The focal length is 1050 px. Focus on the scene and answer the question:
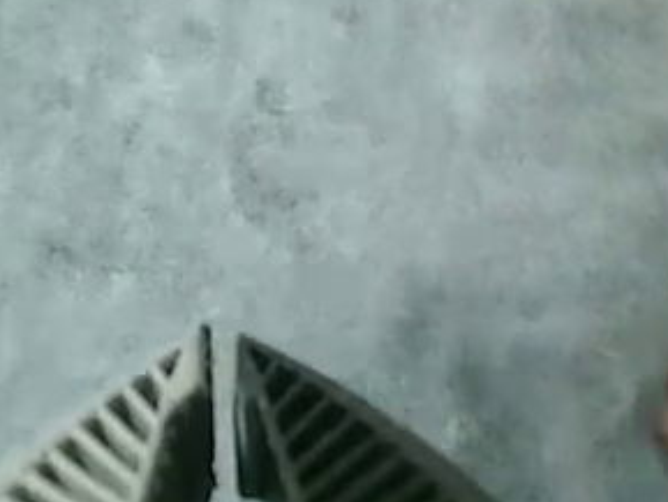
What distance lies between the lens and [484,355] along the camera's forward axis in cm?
16.1

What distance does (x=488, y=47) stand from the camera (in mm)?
173

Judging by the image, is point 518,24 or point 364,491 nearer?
point 364,491

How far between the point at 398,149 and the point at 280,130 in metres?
0.019

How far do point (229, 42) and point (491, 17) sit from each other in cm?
4.4

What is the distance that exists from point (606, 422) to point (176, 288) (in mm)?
68

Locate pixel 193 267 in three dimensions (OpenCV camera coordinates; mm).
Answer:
(-22, 3, 165)

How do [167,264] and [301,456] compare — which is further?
[167,264]

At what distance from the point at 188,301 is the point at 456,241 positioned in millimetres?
43

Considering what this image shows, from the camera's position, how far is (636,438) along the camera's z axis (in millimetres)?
158

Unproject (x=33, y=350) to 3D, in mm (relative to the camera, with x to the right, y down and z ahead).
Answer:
(-47, 15, 163)

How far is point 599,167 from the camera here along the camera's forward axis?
0.549 feet

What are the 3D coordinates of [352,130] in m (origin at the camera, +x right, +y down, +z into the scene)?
(0.003, -0.020, 0.170)

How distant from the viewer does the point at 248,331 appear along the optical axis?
6.39 inches

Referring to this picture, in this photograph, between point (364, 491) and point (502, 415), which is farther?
point (502, 415)

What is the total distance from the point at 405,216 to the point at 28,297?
0.200 ft

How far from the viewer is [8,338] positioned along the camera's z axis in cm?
16.4

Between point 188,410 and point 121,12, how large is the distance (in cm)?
8.8

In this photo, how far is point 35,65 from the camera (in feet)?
0.575

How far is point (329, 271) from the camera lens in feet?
0.540

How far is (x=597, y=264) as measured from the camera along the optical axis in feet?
0.537
